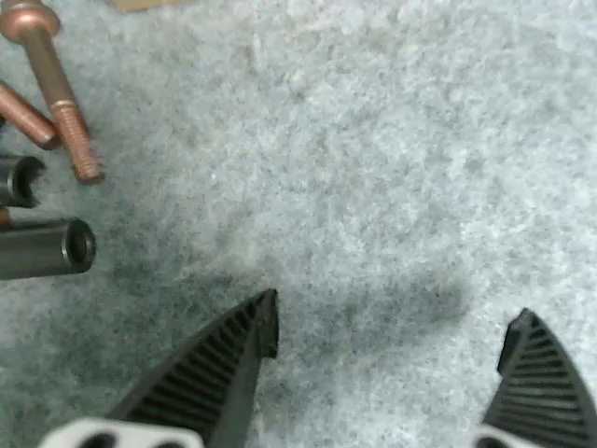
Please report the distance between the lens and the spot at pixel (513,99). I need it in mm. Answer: 142 millimetres.
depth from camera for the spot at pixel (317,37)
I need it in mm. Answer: 152 millimetres.
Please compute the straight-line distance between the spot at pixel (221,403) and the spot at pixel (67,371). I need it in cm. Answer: 8 centimetres.
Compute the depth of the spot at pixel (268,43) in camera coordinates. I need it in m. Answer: 0.15 metres.
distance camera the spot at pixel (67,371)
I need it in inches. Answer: 5 inches.
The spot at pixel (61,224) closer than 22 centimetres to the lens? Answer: Yes.
